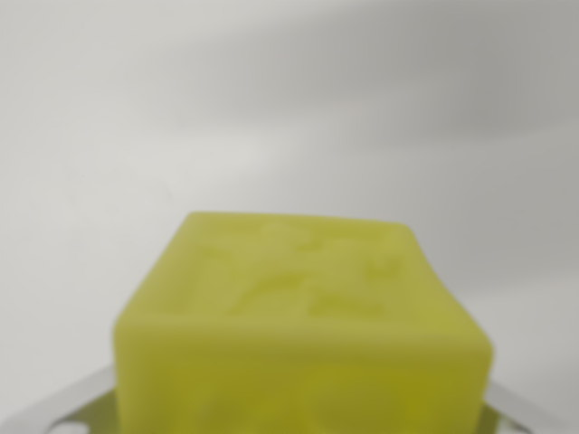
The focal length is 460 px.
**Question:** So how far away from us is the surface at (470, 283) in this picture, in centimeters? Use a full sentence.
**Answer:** From where the picture was taken, the surface at (470, 283) is about 31.5 cm away.

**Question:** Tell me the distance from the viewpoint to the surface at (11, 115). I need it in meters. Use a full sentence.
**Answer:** In camera coordinates, the surface at (11, 115) has a depth of 0.284 m.

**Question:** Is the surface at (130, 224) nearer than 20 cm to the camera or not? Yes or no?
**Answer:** No

